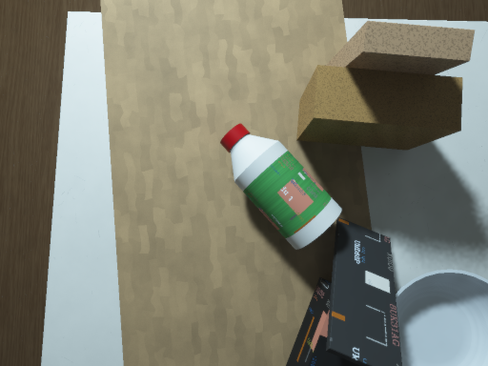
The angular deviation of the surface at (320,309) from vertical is 0°.
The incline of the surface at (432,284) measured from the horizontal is 39°.
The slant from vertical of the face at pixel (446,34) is 79°.
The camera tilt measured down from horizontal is 85°.
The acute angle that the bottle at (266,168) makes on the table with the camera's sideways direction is 48°.
